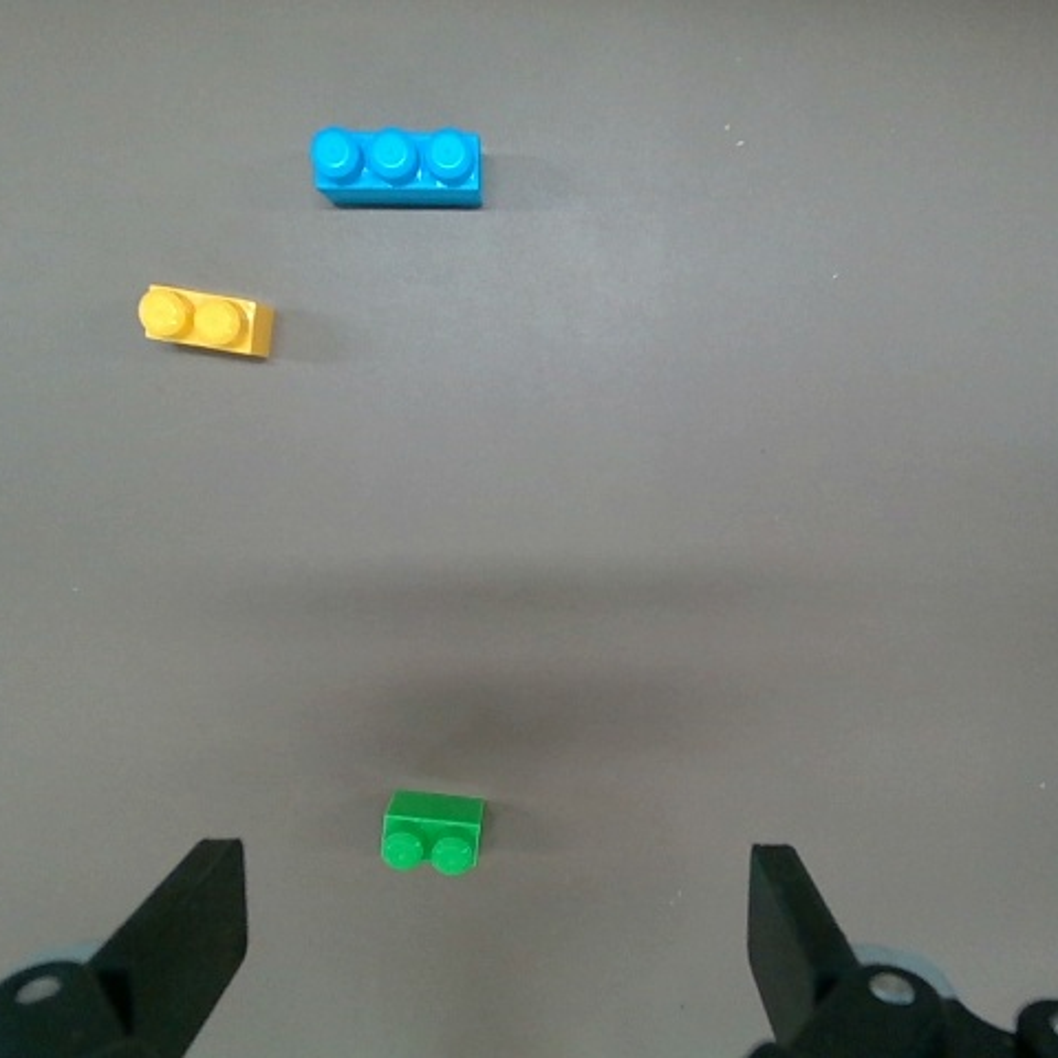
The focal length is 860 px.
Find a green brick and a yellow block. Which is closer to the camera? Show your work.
Green brick: at (435, 829), depth ≈ 56.0 cm
Yellow block: at (208, 325), depth ≈ 48.7 cm
Compare the depths: 48.7 < 56.0
Answer: yellow block
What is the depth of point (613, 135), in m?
0.520
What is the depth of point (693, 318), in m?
0.540
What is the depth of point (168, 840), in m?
0.591
